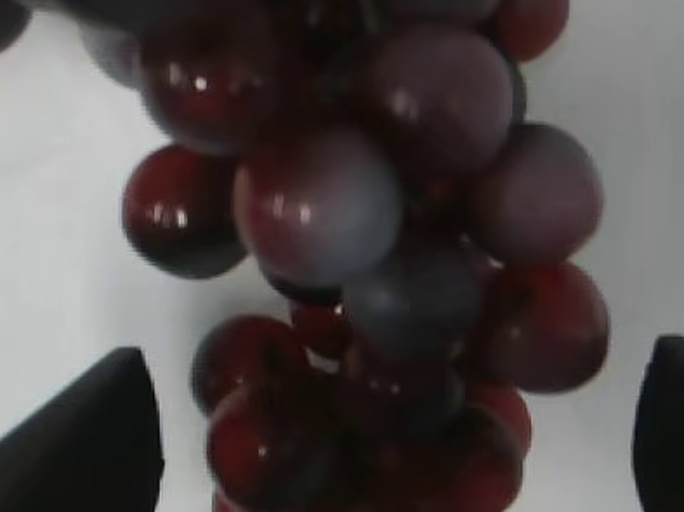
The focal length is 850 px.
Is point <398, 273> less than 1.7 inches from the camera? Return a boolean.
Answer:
False
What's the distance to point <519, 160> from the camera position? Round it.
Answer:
4 inches
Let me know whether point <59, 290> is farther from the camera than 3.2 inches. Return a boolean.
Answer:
True
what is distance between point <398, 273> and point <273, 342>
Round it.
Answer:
2 inches
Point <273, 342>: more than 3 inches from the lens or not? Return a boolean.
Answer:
True
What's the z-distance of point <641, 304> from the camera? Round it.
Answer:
6 inches
